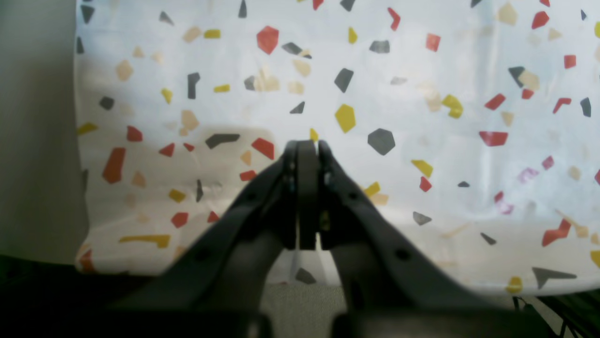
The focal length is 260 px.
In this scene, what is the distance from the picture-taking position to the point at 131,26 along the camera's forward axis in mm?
141

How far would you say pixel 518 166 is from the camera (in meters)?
0.135

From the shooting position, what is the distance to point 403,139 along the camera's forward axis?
14.0 cm

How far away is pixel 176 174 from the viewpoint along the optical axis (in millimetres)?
150

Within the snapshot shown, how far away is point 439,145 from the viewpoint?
0.138m

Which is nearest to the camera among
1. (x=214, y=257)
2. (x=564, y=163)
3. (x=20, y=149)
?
(x=214, y=257)

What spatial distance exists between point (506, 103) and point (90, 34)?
227mm

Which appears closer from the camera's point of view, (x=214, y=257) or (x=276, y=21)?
(x=214, y=257)

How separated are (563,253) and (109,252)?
24.7 cm

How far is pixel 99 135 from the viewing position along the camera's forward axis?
14.3cm

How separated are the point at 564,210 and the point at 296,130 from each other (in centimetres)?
15.0

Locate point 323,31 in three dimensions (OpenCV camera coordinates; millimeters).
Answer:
(10, -76, 138)

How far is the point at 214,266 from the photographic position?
6.1 centimetres

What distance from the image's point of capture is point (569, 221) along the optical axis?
0.134m

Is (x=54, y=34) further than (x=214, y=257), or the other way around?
(x=54, y=34)

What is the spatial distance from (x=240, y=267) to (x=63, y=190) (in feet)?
0.540

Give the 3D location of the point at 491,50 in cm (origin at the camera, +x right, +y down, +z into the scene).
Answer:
(9.7, -6.3, 13.1)

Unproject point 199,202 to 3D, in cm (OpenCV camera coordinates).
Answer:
(-6.2, 1.8, 15.0)

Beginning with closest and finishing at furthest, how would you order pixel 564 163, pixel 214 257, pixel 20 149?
pixel 214 257 < pixel 564 163 < pixel 20 149

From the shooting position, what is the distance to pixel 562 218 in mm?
134

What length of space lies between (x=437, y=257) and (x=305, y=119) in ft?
0.344

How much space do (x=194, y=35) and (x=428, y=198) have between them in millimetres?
160
